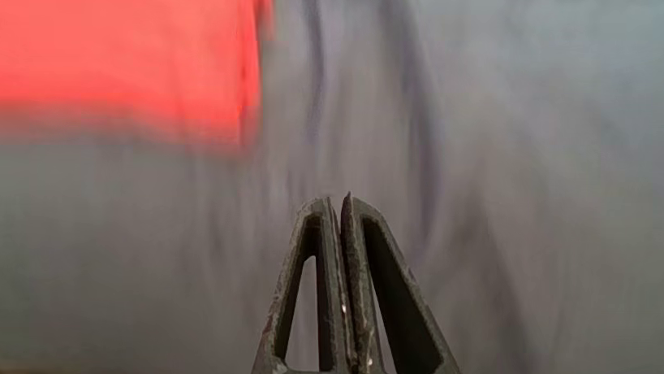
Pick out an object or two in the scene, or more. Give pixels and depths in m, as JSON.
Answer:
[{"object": "slate-blue sheet", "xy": [581, 221], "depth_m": 0.382}, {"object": "red T-shirt", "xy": [14, 26], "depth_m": 0.444}]

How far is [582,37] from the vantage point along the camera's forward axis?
48.7 centimetres

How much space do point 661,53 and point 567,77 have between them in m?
0.088

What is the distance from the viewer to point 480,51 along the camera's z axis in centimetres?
47.2

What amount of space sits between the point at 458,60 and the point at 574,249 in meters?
0.185

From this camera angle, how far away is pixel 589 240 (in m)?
0.375

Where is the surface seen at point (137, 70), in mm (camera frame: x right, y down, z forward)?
(-157, -93, 416)

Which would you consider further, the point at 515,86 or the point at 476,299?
the point at 515,86

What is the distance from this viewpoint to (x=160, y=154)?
38.1cm

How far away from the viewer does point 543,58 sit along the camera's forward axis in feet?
1.554

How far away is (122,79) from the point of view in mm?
408

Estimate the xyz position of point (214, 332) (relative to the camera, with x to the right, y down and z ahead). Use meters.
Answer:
(-0.074, 0.091, 0.318)

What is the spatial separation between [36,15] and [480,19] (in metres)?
0.395

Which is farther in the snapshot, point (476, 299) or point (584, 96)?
point (584, 96)

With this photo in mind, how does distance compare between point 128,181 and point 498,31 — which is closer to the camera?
point 128,181

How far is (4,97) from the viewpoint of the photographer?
0.388 metres

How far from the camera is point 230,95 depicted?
413 mm

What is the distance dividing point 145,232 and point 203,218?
4.0cm
